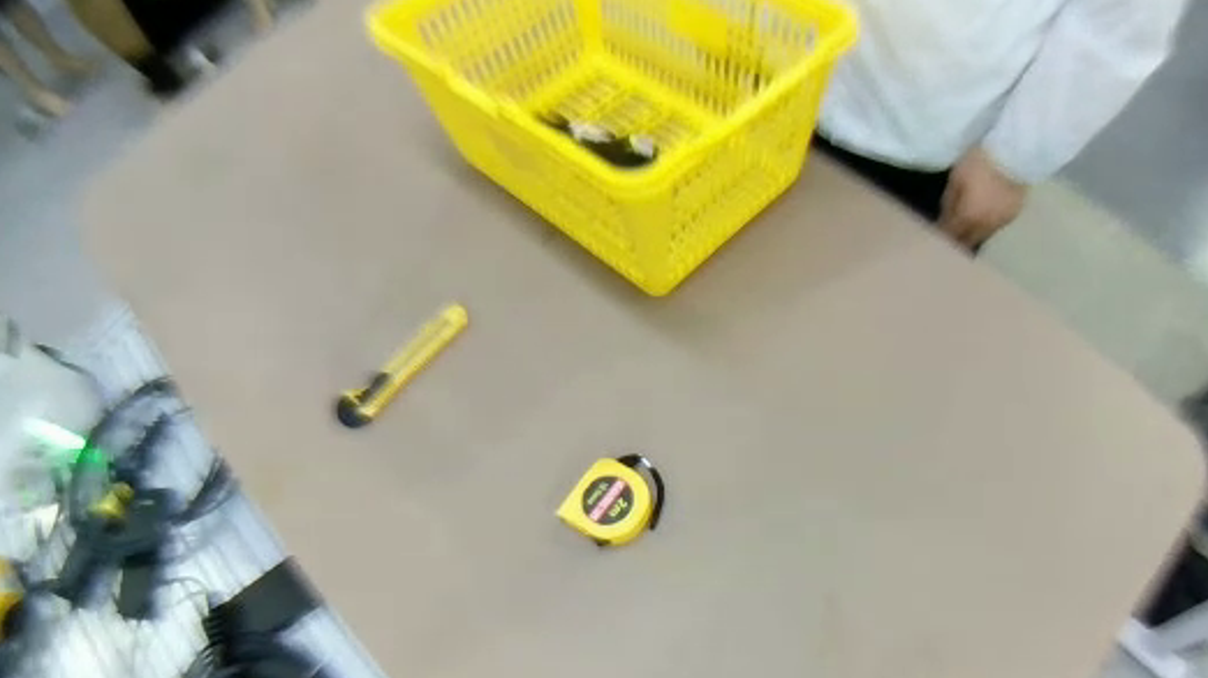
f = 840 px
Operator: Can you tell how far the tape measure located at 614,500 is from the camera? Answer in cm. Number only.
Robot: 61.6
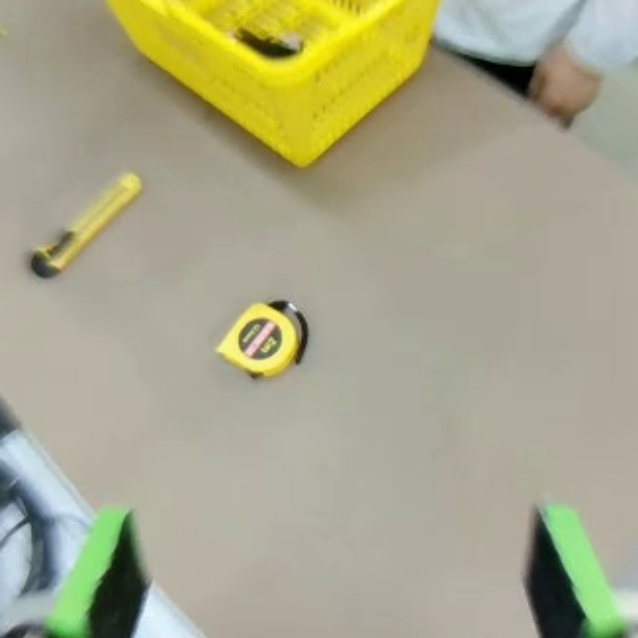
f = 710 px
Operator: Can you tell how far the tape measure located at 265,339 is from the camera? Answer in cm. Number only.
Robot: 61.7
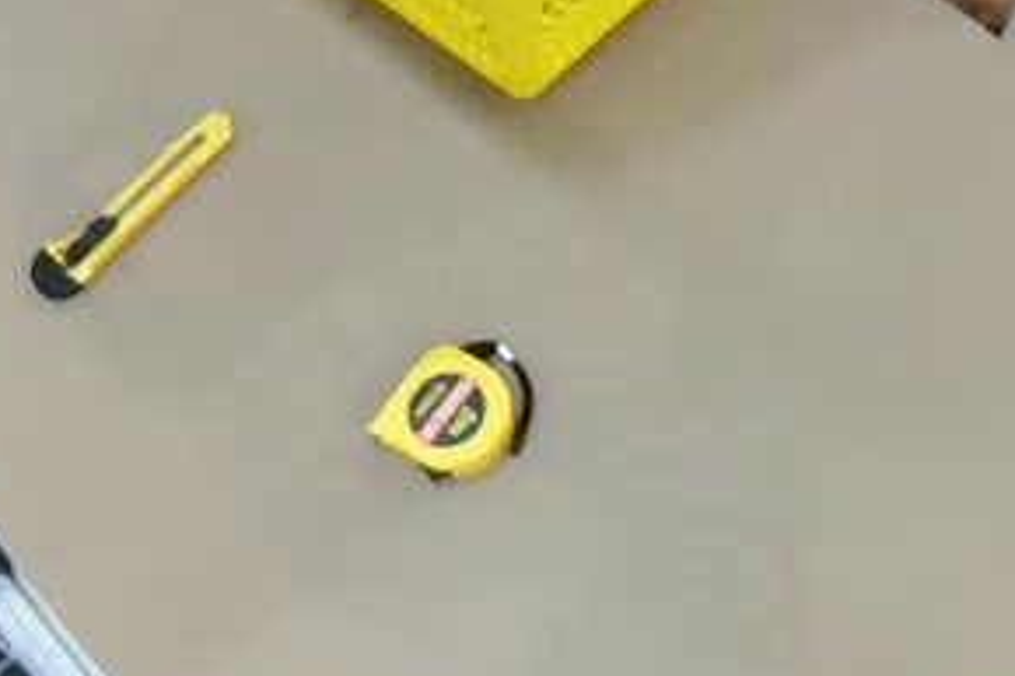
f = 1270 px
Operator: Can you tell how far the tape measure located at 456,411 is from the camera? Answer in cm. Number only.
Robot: 61.1
